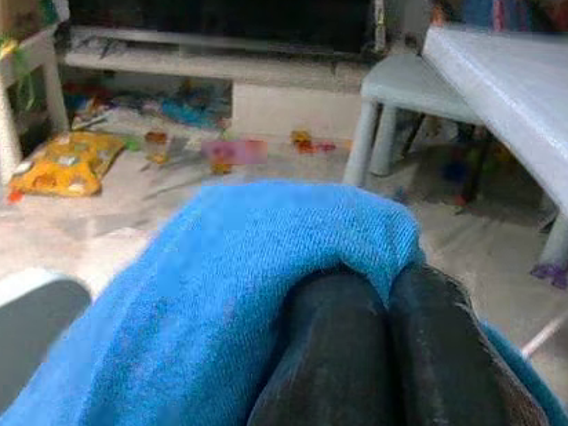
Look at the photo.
- The blue garment at (167, 392) is less than 5 cm from camera, true? True or false?
- false
- From where this photo was taken, how far away is point (299, 284)?
- about 8.8 cm
- camera distance: point (437, 44) less than point (382, 335)? True or false?
- false
- For this image, determine the depth of point (207, 357).
- about 8.2 cm
